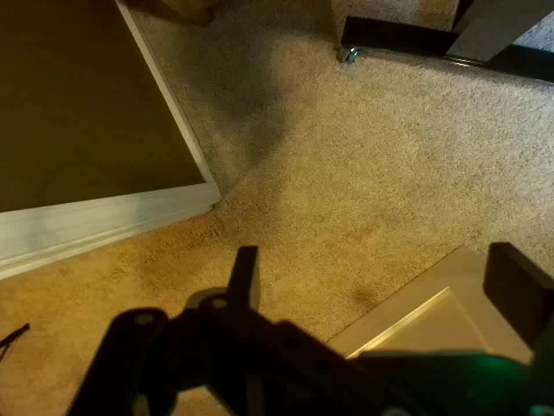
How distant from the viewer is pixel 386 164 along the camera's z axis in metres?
1.256

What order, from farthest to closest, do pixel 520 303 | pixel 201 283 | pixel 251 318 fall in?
pixel 201 283 > pixel 520 303 > pixel 251 318

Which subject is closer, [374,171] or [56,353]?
[374,171]

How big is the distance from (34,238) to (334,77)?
0.924 metres

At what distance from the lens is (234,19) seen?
4.273ft

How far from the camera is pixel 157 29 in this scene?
1354mm

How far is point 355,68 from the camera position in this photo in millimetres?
1245

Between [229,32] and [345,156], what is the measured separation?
20.55 inches

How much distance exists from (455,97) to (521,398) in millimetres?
1270

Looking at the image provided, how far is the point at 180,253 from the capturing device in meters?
1.428

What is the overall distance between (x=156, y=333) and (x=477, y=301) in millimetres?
913

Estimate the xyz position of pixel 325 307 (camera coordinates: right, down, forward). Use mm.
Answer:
(155, 318, 1351)

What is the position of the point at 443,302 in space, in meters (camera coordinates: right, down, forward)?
(0.404, 0.229, 1.010)

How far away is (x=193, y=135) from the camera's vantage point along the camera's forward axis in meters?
1.337

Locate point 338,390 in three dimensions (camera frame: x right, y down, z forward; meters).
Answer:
(0.011, 0.033, 0.075)

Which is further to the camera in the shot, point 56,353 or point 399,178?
point 56,353

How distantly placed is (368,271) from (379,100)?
0.520m

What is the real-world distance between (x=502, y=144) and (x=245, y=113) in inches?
30.09

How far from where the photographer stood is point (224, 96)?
1.333m

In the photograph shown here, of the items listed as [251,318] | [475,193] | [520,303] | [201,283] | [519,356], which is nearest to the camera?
[251,318]

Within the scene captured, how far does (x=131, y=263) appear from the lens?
147.3 centimetres

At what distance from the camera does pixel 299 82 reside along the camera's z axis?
4.206 feet

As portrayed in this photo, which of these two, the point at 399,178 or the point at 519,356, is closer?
the point at 519,356
